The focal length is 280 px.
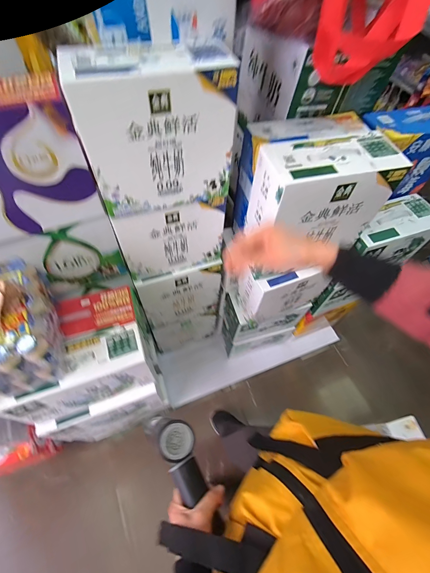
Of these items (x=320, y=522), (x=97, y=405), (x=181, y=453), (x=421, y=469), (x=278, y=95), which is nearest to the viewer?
(x=421, y=469)

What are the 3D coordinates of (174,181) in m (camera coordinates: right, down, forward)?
(-0.080, -0.209, 0.548)

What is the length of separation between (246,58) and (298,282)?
57.4cm

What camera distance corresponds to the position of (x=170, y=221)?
2.096ft

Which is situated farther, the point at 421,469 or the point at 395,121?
the point at 395,121

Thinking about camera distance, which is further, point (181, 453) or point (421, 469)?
point (181, 453)

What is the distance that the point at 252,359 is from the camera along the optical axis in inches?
53.73

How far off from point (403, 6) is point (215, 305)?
83.7cm

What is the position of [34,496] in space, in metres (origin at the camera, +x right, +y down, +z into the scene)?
(-0.692, 0.805, 1.055)

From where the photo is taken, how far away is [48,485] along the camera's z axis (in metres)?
1.074

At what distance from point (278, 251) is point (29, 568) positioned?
1428mm

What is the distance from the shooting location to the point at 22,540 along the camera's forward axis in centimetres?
101.2

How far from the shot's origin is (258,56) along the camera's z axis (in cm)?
63.7

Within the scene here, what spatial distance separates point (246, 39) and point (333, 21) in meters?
0.360

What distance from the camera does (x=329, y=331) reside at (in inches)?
52.63

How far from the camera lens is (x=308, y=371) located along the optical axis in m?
1.390

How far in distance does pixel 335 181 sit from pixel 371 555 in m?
0.499

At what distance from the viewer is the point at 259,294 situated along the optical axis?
2.468 ft

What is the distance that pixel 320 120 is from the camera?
609 millimetres

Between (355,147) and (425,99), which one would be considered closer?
(355,147)

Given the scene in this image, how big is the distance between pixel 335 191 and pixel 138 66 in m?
0.385

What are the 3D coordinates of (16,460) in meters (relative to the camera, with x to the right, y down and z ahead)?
(-0.616, 0.540, 0.854)

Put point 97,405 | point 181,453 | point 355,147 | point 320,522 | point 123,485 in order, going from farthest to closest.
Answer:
point 123,485 > point 97,405 > point 355,147 > point 181,453 > point 320,522
